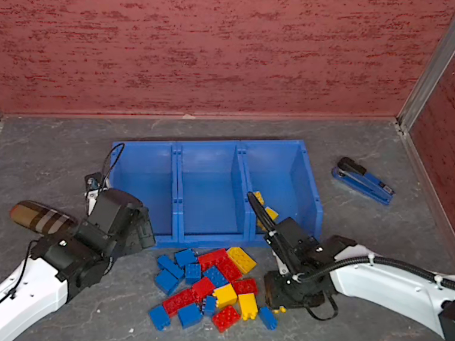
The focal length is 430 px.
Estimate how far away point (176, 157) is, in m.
1.01
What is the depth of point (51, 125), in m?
1.24
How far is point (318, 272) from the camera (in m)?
0.65
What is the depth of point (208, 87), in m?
1.18
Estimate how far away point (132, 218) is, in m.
0.63
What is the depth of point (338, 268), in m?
0.61
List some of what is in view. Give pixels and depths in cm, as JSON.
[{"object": "blue black stapler", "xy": [353, 175], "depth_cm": 107.6}, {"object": "red lego brick", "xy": [224, 320], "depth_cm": 86.2}, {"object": "long red lego brick", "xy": [206, 287], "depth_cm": 91.2}, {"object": "long red lego", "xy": [221, 259], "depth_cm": 94.5}, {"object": "plaid glasses case", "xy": [36, 217], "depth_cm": 99.0}, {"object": "blue lego brick", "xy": [158, 316], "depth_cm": 88.2}]
